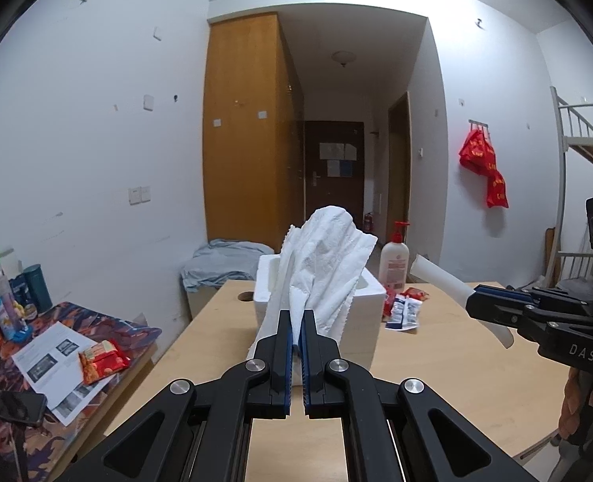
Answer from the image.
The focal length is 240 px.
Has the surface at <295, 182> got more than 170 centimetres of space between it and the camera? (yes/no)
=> Yes.
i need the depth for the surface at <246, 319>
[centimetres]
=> 53.1 centimetres.
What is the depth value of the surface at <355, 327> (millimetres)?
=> 311 millimetres.
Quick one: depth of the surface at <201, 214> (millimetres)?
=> 1815 millimetres.
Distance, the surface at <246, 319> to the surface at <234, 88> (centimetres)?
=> 178.0 centimetres.
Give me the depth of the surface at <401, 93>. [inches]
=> 88.7 inches.
